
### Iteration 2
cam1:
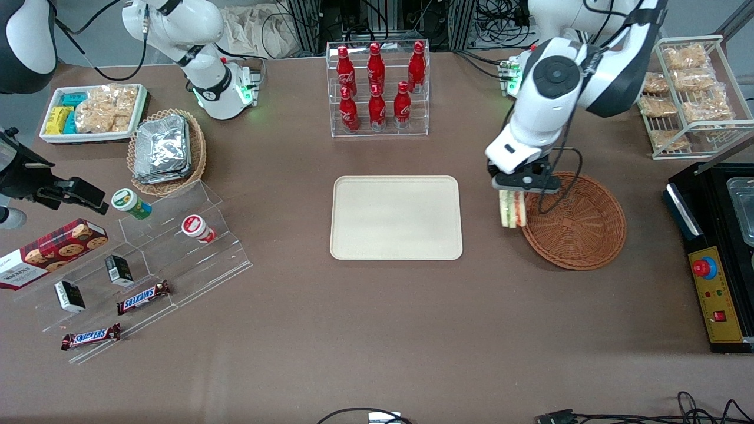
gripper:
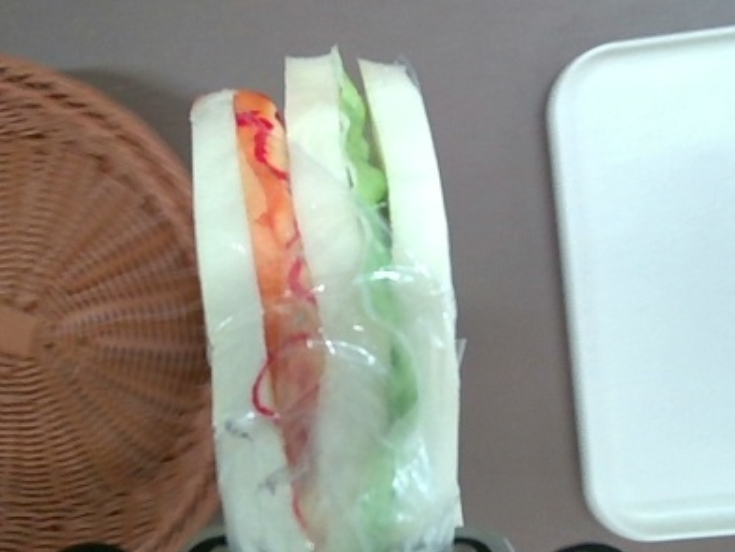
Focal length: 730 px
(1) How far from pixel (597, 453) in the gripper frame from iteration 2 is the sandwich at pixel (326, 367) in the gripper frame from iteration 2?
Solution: 320 millimetres
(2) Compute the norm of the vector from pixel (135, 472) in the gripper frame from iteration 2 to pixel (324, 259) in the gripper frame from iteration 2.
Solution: 349 millimetres

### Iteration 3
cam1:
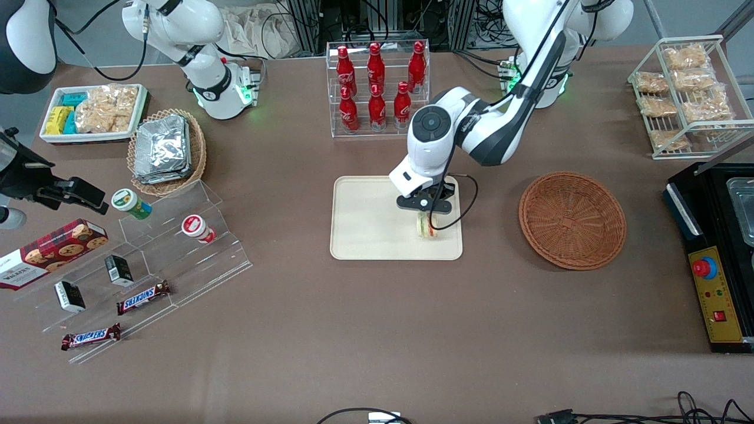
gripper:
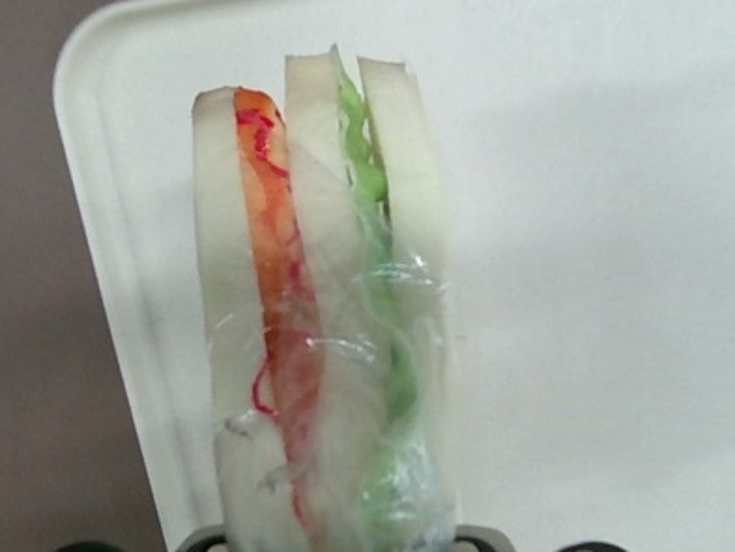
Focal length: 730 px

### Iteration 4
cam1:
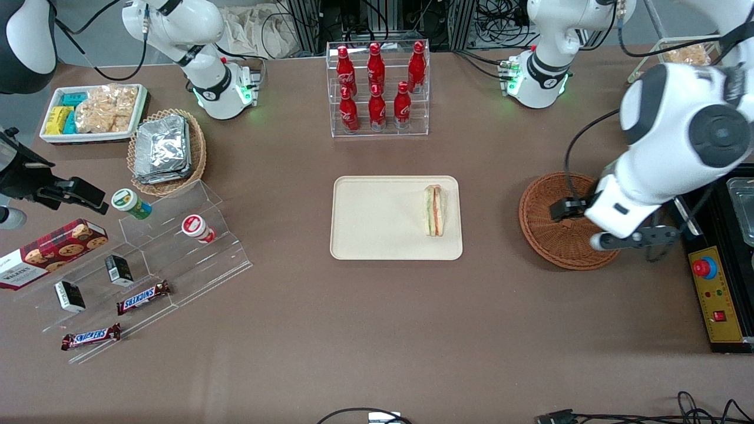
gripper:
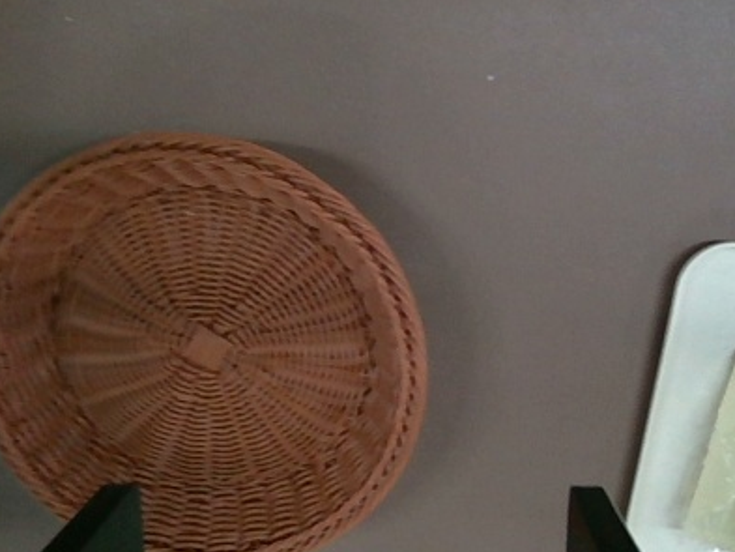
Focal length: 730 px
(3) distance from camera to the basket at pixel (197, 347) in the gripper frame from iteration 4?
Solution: 497 millimetres
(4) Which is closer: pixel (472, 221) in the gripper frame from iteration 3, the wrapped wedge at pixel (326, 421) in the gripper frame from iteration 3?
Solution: The wrapped wedge at pixel (326, 421) in the gripper frame from iteration 3
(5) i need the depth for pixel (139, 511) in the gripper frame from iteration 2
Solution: 408 millimetres
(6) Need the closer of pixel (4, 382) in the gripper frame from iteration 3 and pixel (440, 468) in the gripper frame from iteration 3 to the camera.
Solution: Pixel (440, 468) in the gripper frame from iteration 3
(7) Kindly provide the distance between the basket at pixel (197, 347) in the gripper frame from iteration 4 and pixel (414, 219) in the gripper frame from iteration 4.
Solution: 169 millimetres
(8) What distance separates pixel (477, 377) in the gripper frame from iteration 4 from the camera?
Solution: 502 millimetres
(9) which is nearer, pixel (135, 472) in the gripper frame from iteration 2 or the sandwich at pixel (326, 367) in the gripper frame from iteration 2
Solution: The sandwich at pixel (326, 367) in the gripper frame from iteration 2
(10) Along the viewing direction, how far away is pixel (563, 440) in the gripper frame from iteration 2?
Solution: 395 millimetres
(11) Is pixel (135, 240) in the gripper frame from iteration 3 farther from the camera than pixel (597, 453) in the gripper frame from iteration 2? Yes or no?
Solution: No
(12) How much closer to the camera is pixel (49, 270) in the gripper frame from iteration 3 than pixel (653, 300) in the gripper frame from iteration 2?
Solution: 79 millimetres
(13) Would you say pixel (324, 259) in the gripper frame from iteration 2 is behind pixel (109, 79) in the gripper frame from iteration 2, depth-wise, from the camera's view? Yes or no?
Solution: No
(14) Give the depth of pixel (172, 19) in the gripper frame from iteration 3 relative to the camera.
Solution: 266 millimetres
